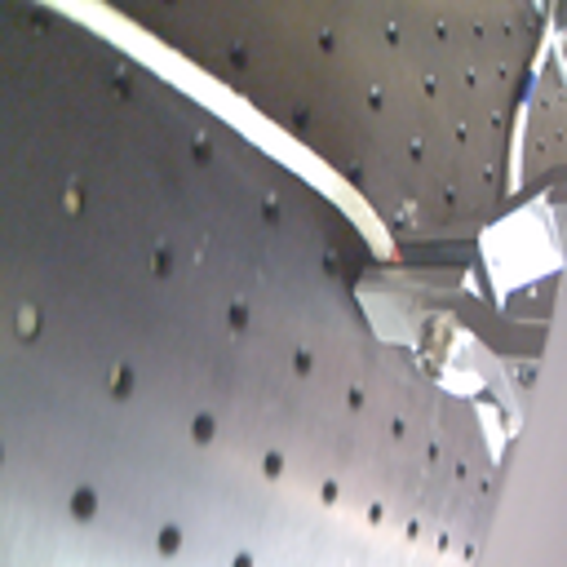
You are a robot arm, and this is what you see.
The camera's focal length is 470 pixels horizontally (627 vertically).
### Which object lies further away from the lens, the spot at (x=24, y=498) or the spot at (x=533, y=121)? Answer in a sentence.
When the spot at (x=24, y=498) and the spot at (x=533, y=121) are compared by camera distance, the farther is the spot at (x=533, y=121).

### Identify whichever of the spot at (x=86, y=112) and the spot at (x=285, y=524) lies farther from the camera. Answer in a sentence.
Of the spot at (x=86, y=112) and the spot at (x=285, y=524), the more distant from the viewpoint is the spot at (x=285, y=524).

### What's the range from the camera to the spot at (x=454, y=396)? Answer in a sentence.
The camera's distance to the spot at (x=454, y=396) comes out to 0.18m.

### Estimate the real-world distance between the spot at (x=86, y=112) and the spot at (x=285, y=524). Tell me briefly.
Straight-line distance, the spot at (x=86, y=112) to the spot at (x=285, y=524): 0.10m.

